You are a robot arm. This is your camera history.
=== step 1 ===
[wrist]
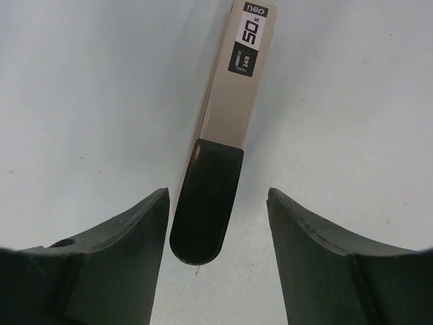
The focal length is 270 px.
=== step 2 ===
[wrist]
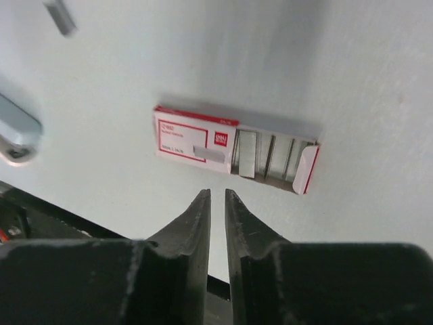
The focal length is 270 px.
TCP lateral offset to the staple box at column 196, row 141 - 0.6 inches to the left
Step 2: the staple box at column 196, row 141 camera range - 7.8 inches
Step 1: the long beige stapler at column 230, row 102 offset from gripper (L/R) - 0.3 inches to the right
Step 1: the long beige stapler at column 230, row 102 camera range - 5.6 inches
